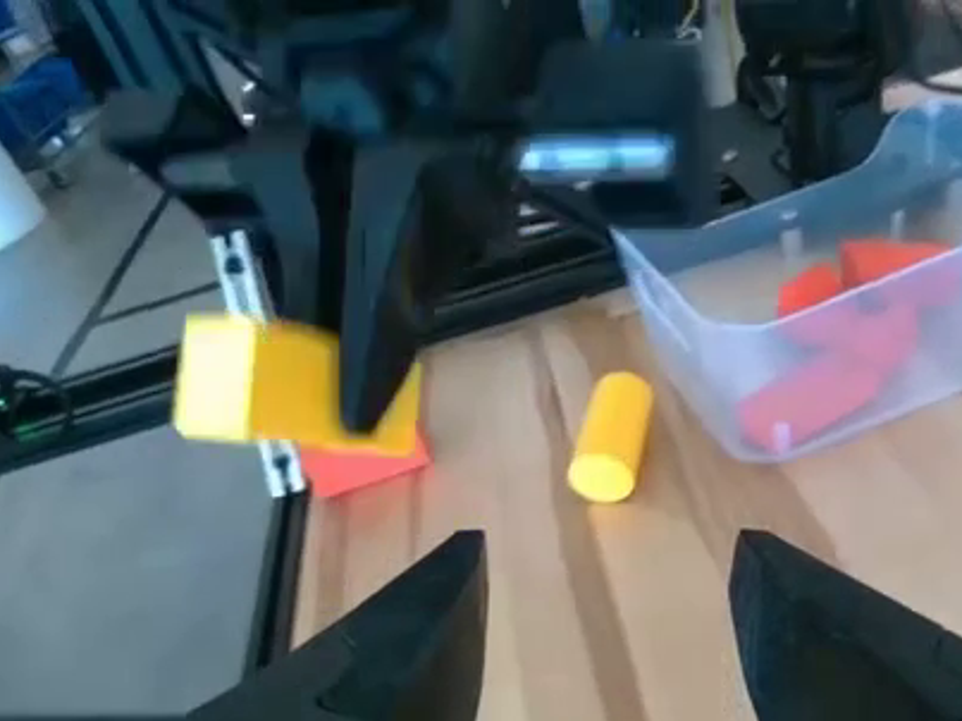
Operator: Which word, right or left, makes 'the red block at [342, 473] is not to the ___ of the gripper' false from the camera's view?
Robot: left
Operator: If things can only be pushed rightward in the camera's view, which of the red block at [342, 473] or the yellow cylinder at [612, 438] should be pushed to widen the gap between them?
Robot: the yellow cylinder
